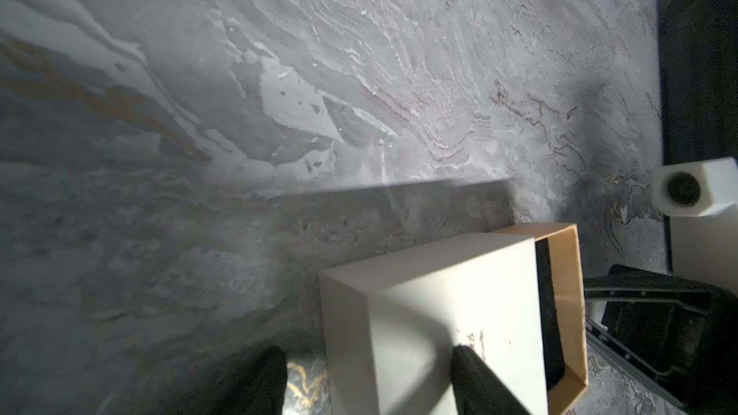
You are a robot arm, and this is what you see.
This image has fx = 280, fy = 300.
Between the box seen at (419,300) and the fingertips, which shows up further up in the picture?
the box seen at (419,300)
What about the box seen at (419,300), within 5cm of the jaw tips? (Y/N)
Y
